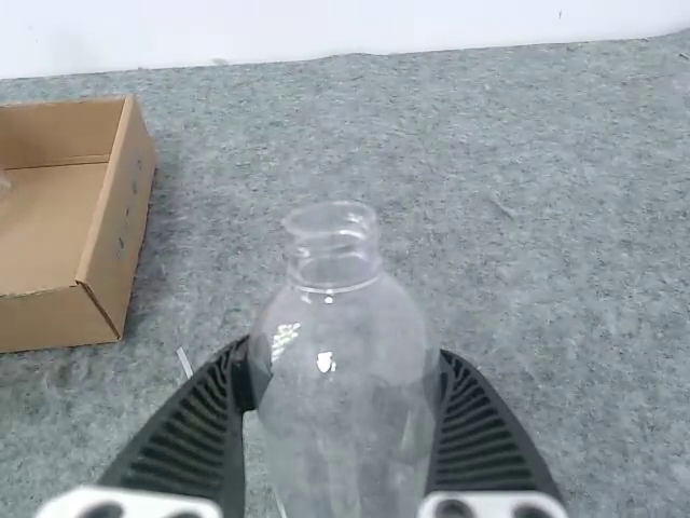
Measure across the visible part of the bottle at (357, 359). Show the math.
Actual size ≈ 4.6 cm
Opposite edges: (249, 359), (438, 359)
Size in pixels = 438 - 249 = 189 px
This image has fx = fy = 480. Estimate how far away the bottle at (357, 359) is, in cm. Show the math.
Depth = focal length × actual size / size in pixels = 480 × 4.6 / 189 = 11.7 cm
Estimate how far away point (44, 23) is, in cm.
41.6
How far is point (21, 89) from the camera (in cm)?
44.1
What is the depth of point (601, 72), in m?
0.477
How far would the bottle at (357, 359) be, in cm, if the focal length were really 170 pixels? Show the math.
Depth = focal length × actual size / size in pixels = 170 × 4.6 / 189 = 4.1 cm
